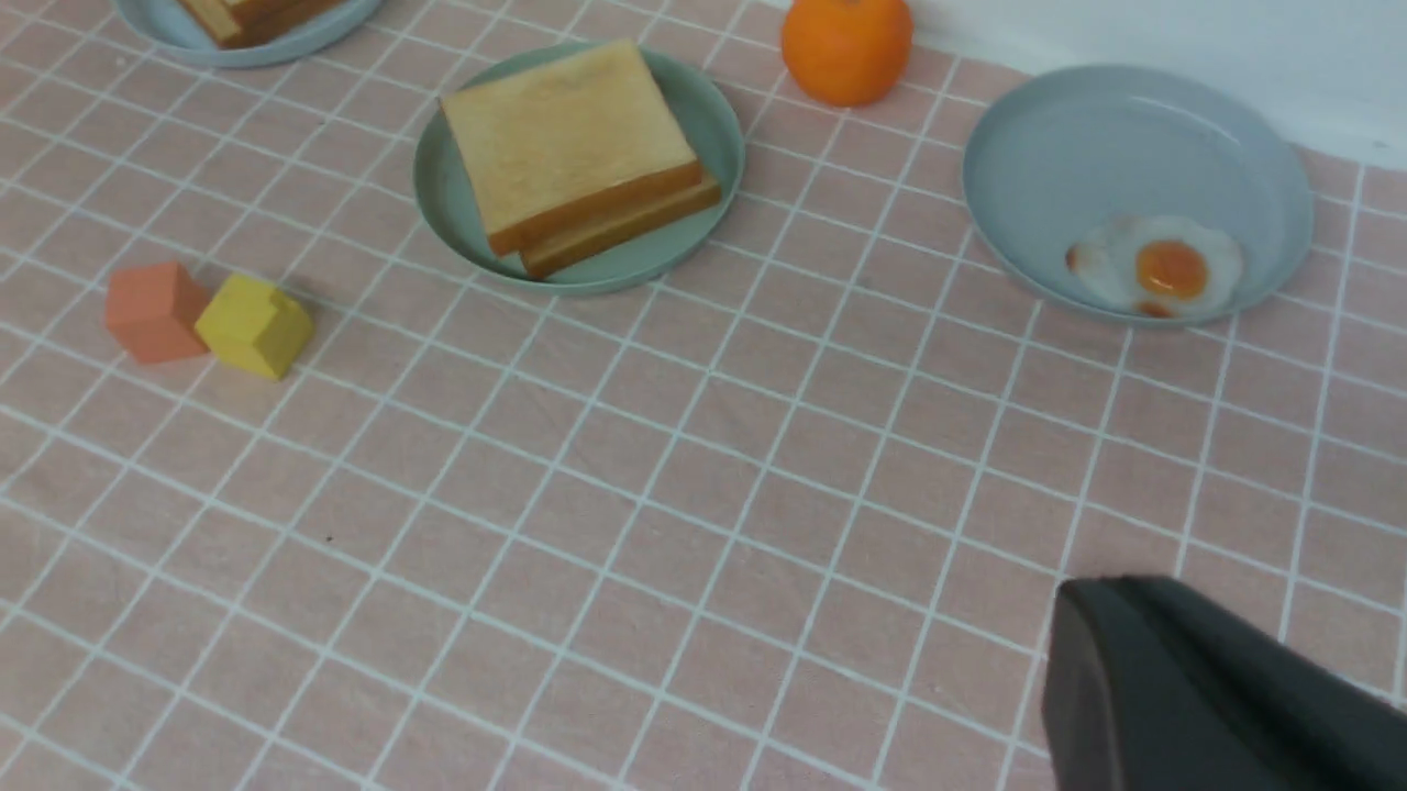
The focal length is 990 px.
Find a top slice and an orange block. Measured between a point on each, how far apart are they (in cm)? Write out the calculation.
Top slice: at (568, 135), depth: about 53.8 cm
Orange block: at (158, 300), depth: about 49.9 cm
Gap across the image: about 21.9 cm
Depth gap = 53.8 - 49.9 = 3.9 cm
Straight-line distance = sqrt(gap across the image^2 + depth gap^2) = sqrt(21.9^2 + 3.9^2) = 22.2 cm
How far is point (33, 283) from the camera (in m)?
0.553
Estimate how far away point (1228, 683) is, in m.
0.088
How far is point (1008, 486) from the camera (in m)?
0.476
